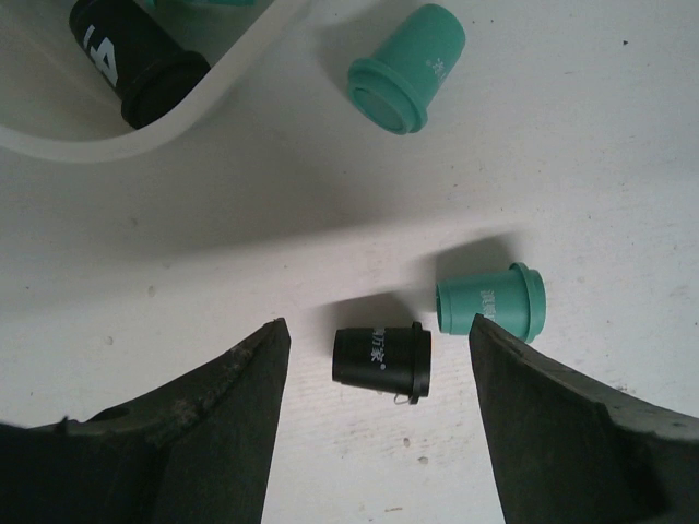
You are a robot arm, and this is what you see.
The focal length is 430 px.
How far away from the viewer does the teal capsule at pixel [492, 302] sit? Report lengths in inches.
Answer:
7.1 in.
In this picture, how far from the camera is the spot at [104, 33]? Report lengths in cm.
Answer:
14.2 cm.
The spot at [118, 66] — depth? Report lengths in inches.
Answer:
5.6 in.
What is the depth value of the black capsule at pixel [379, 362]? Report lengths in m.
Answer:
0.182 m.
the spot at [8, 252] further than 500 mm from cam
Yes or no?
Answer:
No.
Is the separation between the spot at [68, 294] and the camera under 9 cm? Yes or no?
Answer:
No.
